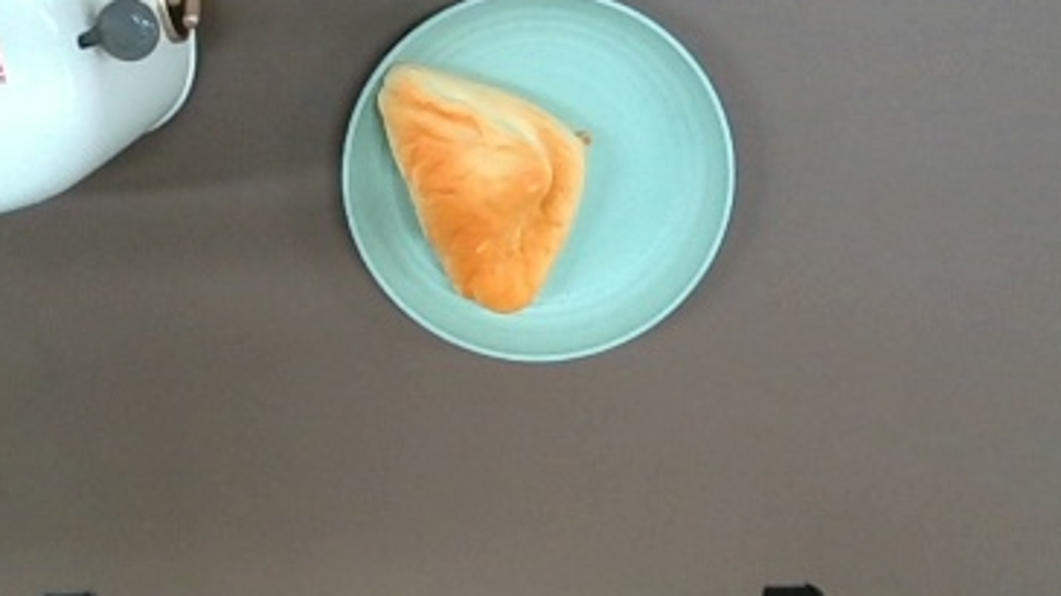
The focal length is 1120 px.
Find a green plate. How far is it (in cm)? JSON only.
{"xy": [579, 53], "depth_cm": 55.9}
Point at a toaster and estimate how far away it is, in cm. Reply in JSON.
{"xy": [39, 47], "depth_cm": 41.4}
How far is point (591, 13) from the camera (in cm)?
55.0
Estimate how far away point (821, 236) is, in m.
0.593
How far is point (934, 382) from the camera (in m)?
0.617
